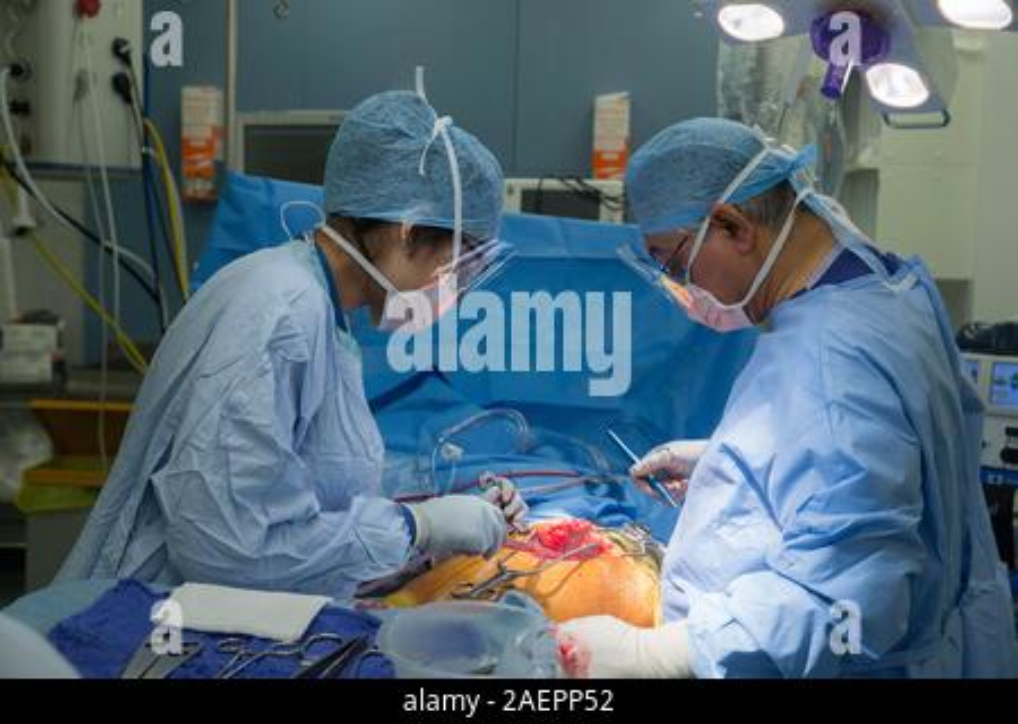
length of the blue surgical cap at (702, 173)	0.26 m
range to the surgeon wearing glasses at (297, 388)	1.97 m
